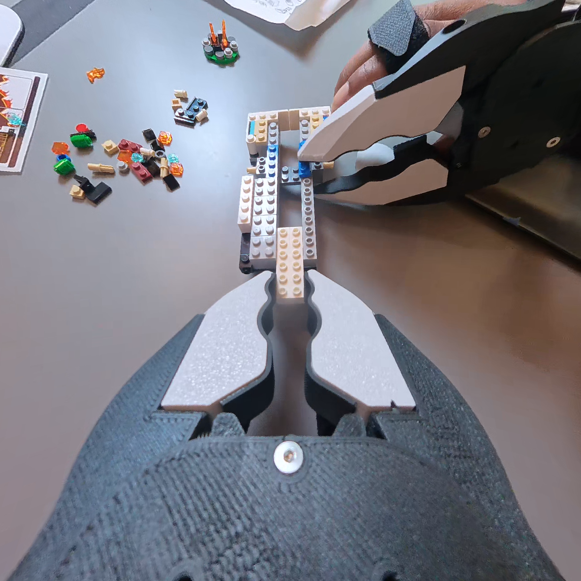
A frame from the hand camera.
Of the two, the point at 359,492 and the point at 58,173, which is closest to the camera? the point at 359,492
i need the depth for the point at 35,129 approx. 18.8 centimetres
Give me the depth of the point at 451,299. approx. 18.6 centimetres
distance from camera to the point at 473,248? approx. 20.1 centimetres
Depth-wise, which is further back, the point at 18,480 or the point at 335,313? the point at 18,480
